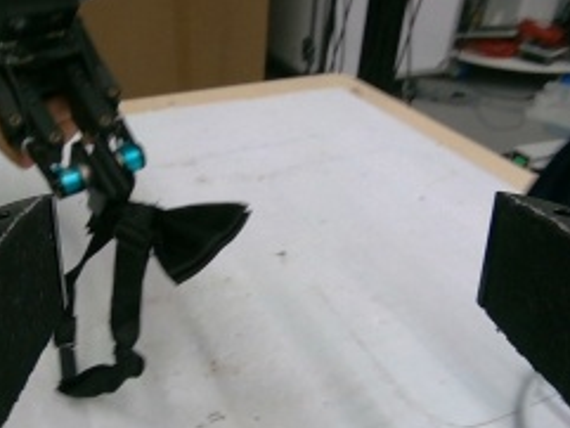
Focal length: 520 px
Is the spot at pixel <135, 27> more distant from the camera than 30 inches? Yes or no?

yes

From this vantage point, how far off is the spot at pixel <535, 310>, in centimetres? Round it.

9 centimetres

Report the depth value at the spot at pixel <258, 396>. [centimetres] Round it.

28 centimetres

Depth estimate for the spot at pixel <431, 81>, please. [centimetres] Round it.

281 centimetres

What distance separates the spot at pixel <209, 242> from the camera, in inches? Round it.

9 inches

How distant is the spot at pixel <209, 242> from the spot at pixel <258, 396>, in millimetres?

107 millimetres

